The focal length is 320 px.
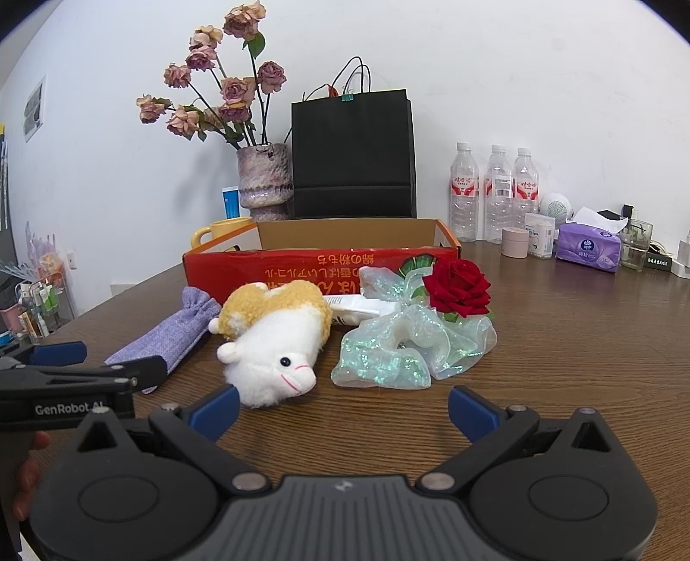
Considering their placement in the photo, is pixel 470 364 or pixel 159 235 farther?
pixel 159 235

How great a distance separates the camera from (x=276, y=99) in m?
0.69

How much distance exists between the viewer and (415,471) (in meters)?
0.15

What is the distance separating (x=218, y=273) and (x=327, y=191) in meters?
0.36

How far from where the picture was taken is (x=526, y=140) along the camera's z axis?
0.57 m

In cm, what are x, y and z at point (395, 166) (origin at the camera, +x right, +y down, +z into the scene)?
(9.6, -28.0, 56.9)

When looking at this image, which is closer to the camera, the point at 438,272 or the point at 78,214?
the point at 438,272

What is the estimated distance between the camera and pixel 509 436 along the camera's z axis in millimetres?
71

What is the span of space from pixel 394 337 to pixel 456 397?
0.10 meters

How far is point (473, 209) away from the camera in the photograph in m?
0.64

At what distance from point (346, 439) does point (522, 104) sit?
2.537 feet

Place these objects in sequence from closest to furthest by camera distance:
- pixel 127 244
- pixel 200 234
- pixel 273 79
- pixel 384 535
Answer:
pixel 384 535
pixel 273 79
pixel 200 234
pixel 127 244

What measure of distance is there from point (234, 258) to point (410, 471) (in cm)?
29.1

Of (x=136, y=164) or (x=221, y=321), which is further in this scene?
(x=136, y=164)

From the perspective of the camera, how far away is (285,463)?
0.541 feet

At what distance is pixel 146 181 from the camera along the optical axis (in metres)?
0.89

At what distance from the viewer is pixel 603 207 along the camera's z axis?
0.57 m

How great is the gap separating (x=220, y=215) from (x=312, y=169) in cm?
38.5

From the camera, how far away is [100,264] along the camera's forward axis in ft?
3.67

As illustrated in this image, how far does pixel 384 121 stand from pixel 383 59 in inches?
9.19

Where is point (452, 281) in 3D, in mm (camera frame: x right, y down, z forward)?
(85, -24, 243)

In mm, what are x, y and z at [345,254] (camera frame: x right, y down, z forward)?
(0, -58, 323)

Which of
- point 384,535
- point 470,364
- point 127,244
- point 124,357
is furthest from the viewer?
point 127,244
